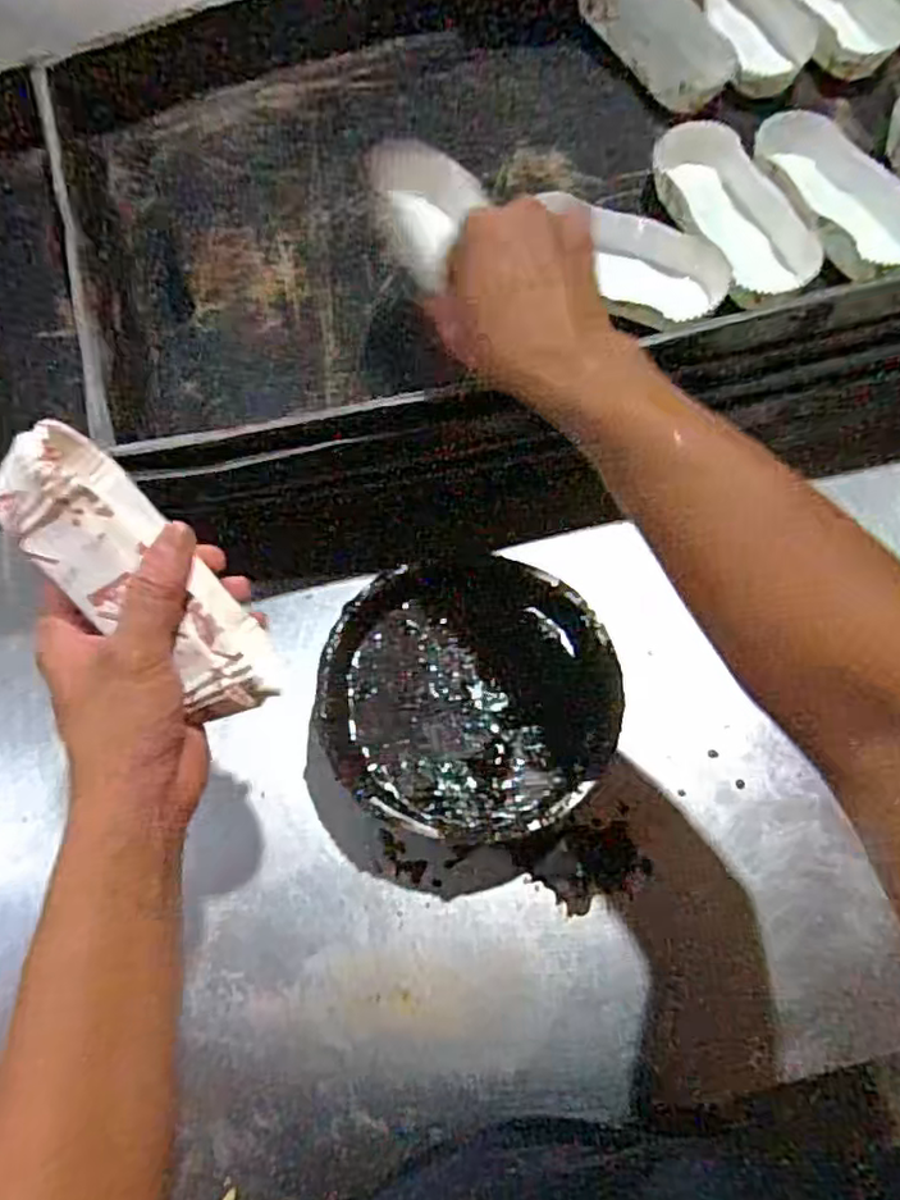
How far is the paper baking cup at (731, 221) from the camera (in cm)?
54.8
